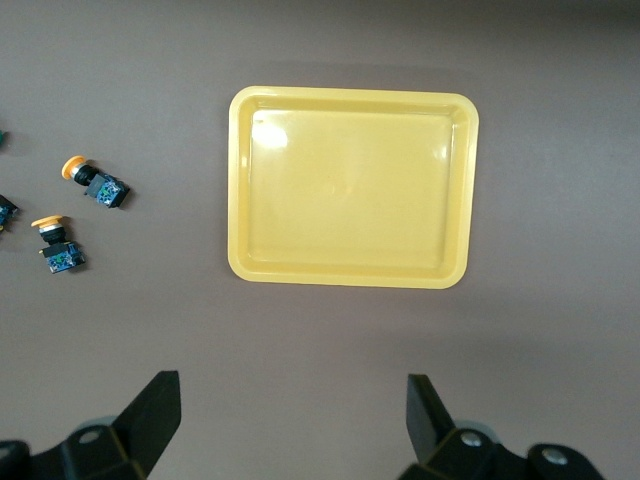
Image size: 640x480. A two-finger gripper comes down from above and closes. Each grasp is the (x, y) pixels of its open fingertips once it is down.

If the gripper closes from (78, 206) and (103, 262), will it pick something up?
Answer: No

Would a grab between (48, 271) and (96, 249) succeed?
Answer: Yes

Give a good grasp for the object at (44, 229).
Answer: [[51, 214], [77, 270]]

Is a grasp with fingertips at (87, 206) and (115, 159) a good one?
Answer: Yes

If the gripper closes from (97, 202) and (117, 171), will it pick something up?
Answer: Yes

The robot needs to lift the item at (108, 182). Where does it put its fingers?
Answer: [[90, 200], [110, 165]]

